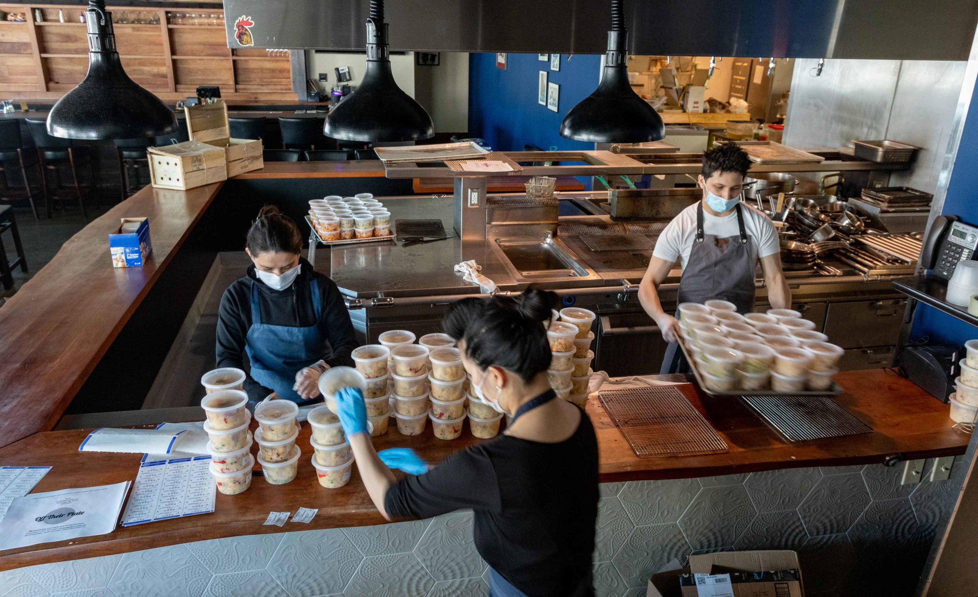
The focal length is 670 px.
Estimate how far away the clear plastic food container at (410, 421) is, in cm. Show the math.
Edge pixels: (393, 414), (428, 414)
Actual size: about 11.4 cm
Size in the image = 428 - 393 = 35 px
Distance = focal length * actual size / size in the image = 670 * 11.4 / 35 = 218.2 cm
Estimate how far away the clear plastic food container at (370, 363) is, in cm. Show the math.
Edge pixels: (351, 355), (389, 355)
Actual size: about 11.9 cm
Size in the image = 389 - 351 = 38 px
Distance = focal length * actual size / size in the image = 670 * 11.9 / 38 = 209.8 cm
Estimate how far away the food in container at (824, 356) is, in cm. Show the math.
Edge pixels: (804, 348), (842, 348)
Actual size: about 12.9 cm
Size in the image = 842 - 804 = 38 px
Distance = focal length * actual size / size in the image = 670 * 12.9 / 38 = 227.4 cm
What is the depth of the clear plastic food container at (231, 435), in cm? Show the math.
Edge pixels: (204, 429), (248, 429)
Actual size: about 12.5 cm
Size in the image = 248 - 204 = 44 px
Distance = focal length * actual size / size in the image = 670 * 12.5 / 44 = 190.3 cm
